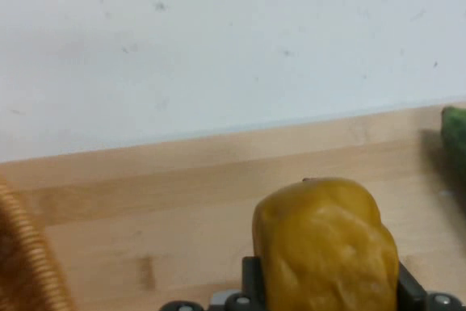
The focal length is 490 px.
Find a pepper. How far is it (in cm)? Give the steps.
Pixel: (325, 250)
Edges: (262, 268), (397, 268)
Size in pixels = 397 − 262 = 135 px
Physical size ≈ 4.2 cm
Distance from the camera = focal length × physical size ÷ size in pixels = 490 × 4.2 ÷ 135 = 15.2 cm
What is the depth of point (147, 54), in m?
0.34
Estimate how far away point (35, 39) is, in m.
0.34
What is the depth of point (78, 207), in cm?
31.3
